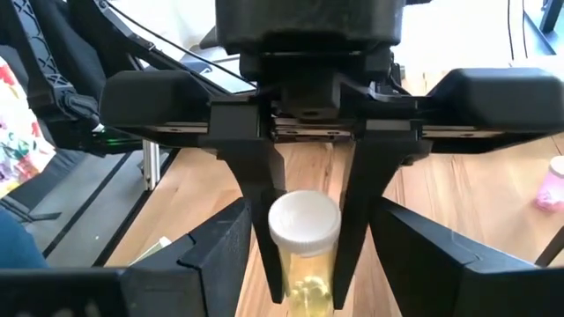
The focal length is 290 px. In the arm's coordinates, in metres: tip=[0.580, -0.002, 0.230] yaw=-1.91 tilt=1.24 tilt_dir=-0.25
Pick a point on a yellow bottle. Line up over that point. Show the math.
Yellow bottle: at (304, 251)
Going straight down, the gripper lands at: (315, 206)
Offset right in the picture ≈ -0.006 m
Offset up in the picture ≈ -0.016 m
Picture right, in the arm's axes = (cos(yaw), sin(yaw)) = (cos(-1.91), sin(-1.91)) = (-0.333, -0.943)
Picture up, in the arm's axes = (-sin(yaw), cos(yaw)) = (0.943, -0.333)
Move = offset right × picture right + offset up × picture up = -0.006 × (-0.333, -0.943) + (-0.016) × (0.943, -0.333) = (-0.013, 0.011) m
New position = tip + move = (0.580, -0.002) + (-0.013, 0.011) = (0.567, 0.009) m
Length of the move = √((-0.013)² + 0.011²) = 0.017 m
Already lined up (within 0.02 m)? 0.017 < 0.02, so yes
